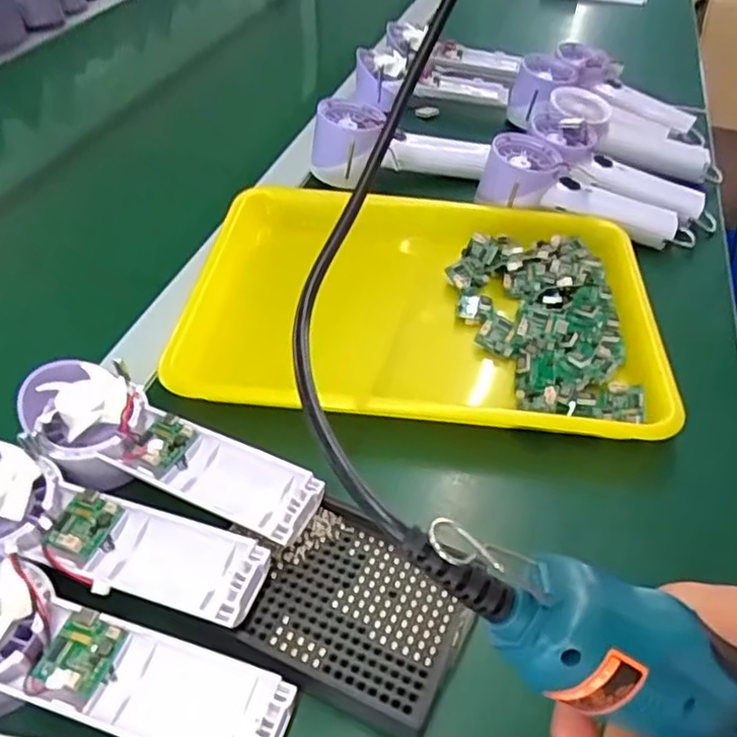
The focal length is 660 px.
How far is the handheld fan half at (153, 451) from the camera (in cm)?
35.3
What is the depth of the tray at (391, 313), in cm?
50.5
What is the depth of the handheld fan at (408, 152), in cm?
62.0
